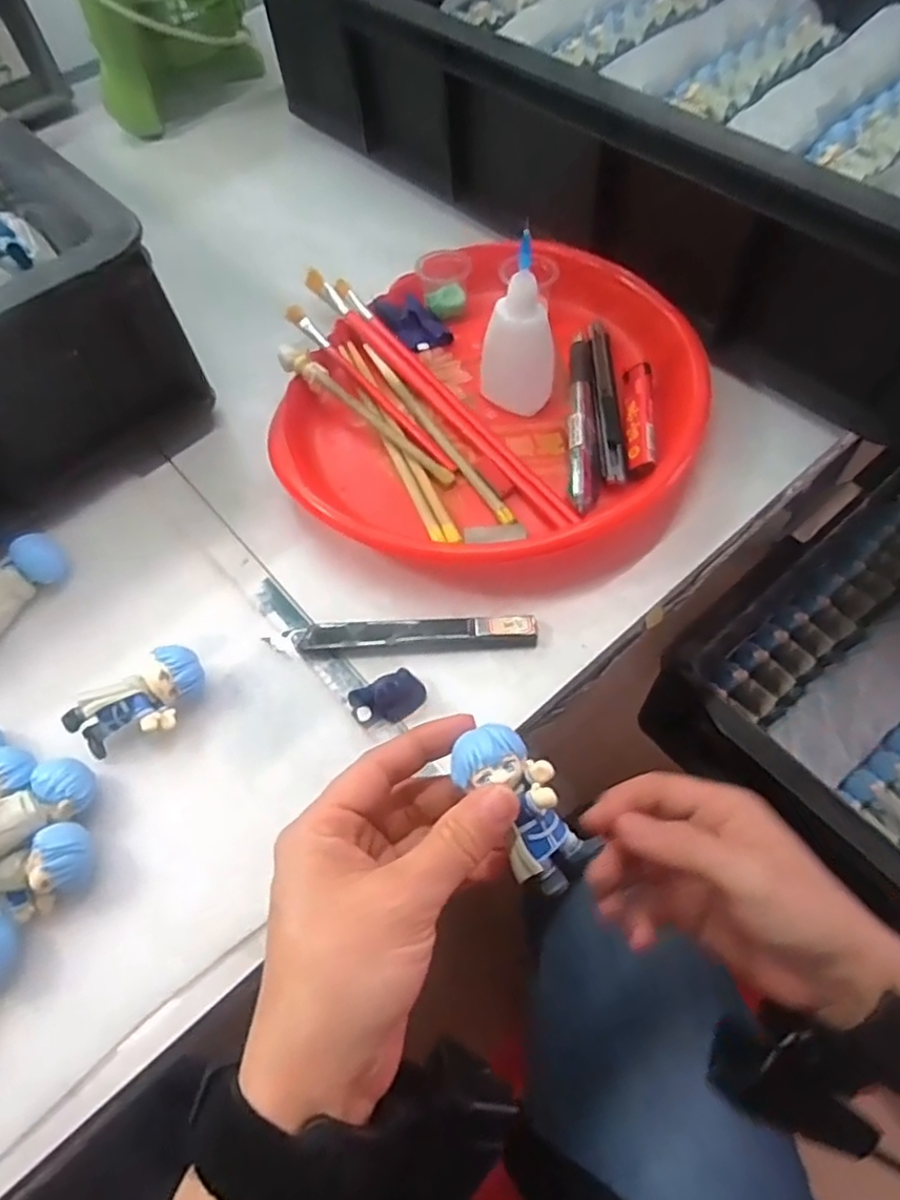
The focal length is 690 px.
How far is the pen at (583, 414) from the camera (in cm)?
40.8
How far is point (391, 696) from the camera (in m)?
0.324
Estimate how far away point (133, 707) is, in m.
0.316
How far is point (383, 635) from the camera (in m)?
0.348
